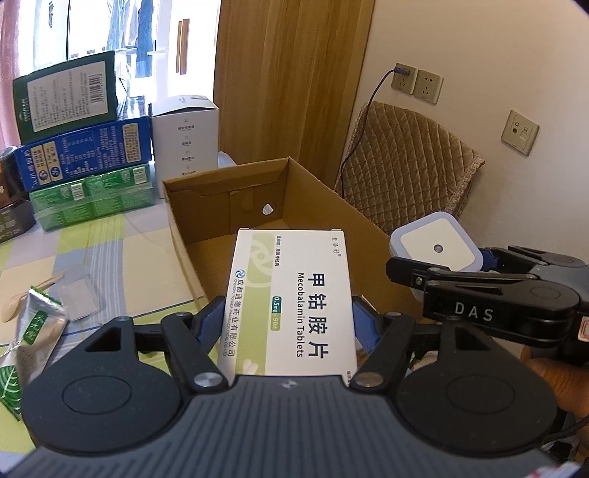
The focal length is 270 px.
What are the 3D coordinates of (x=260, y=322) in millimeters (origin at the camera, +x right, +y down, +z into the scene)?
(-14, 44, 132)

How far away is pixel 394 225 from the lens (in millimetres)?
750

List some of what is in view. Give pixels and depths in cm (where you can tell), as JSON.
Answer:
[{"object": "green foil pouch", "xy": [26, 338]}, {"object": "stacked cartons", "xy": [85, 154], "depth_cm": 36.6}, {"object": "tablet box", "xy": [295, 302], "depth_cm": 14.0}, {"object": "cardboard box", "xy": [206, 235], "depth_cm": 43.7}]

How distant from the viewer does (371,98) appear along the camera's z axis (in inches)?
29.62

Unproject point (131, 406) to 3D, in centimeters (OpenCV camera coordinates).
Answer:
(-3.5, 3.8, 4.5)

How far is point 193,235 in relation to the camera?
42.1cm

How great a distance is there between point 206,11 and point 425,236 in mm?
759

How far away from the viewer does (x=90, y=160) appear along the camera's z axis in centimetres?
37.6

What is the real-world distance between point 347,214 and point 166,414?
0.332 metres

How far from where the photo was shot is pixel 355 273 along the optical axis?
371 millimetres

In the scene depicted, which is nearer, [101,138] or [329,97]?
[101,138]

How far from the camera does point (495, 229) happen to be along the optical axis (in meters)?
0.560

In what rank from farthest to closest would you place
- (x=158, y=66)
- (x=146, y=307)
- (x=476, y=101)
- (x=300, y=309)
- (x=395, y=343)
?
(x=158, y=66) > (x=476, y=101) > (x=146, y=307) > (x=300, y=309) > (x=395, y=343)

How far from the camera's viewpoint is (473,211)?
1.989ft

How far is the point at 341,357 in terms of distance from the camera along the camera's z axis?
121 millimetres

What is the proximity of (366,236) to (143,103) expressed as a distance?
1.607 feet

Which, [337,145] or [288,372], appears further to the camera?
[337,145]

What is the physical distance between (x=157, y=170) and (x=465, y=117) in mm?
723
